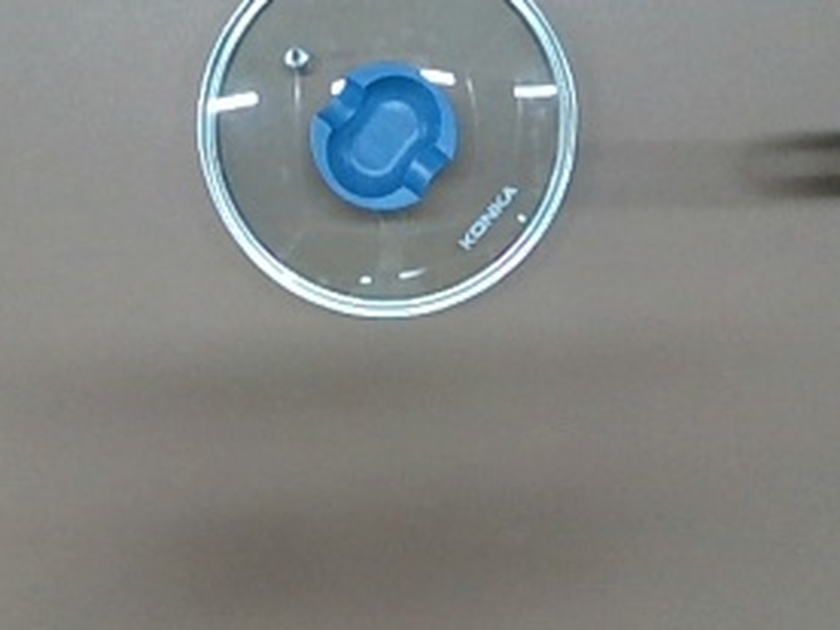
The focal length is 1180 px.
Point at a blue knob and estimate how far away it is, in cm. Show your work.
Position in the image: (388, 135)
Edge pixels: (336, 193), (428, 84)
Size in pixels = √((428 − 336)² + (193 − 84)²) = 143 px
True size ≈ 5.9 cm
Depth = focal length × true size / size in pixels = 1180 × 5.9 / 143 = 48.7 cm
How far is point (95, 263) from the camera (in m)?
0.55
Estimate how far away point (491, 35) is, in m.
0.53
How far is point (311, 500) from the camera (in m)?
0.58
